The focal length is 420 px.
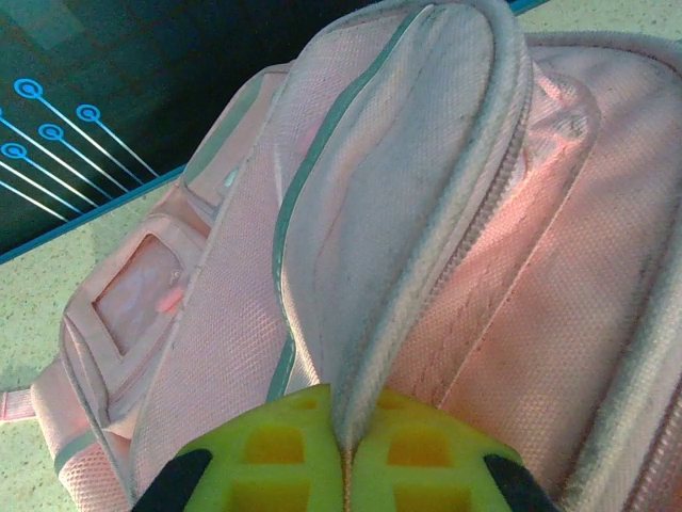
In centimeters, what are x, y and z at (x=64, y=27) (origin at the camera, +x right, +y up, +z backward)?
(-19.7, 16.2, -29.2)

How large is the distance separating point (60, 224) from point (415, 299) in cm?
48.6

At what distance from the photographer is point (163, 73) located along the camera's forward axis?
13.65 inches

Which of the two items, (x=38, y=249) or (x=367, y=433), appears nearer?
(x=367, y=433)

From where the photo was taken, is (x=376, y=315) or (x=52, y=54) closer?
(x=376, y=315)

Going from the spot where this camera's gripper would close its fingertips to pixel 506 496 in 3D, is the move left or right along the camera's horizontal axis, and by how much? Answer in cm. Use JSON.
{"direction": "right", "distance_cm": 2.0}

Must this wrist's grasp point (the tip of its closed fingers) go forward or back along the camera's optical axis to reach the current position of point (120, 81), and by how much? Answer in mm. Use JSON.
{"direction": "forward", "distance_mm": 246}

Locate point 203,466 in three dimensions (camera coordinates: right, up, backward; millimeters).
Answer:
(-20, -30, -59)

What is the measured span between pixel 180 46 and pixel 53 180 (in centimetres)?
18.5

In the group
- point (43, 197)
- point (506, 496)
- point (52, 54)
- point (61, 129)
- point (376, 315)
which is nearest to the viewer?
point (506, 496)

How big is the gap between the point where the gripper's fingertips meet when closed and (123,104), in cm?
36.4

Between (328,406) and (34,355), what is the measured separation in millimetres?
411

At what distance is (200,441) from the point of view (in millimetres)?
66

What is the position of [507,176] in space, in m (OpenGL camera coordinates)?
(0.031, 0.015, -0.076)

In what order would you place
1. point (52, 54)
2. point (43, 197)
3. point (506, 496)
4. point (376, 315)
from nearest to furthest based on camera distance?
point (506, 496), point (376, 315), point (52, 54), point (43, 197)

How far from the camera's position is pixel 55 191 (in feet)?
1.328

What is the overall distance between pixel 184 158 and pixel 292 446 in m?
0.415

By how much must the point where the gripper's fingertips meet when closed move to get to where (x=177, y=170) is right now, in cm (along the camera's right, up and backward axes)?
(-17.2, 12.3, -33.7)

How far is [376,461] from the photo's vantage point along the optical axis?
0.060 metres

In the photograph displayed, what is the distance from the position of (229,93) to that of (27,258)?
269 mm

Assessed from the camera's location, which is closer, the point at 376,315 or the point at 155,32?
the point at 376,315

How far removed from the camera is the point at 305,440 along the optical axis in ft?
0.222

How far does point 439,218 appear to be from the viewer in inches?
2.89

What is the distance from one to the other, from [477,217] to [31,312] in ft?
1.498

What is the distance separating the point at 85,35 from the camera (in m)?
0.302

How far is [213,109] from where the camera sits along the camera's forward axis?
1.297 feet

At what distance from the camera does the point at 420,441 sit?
69 millimetres
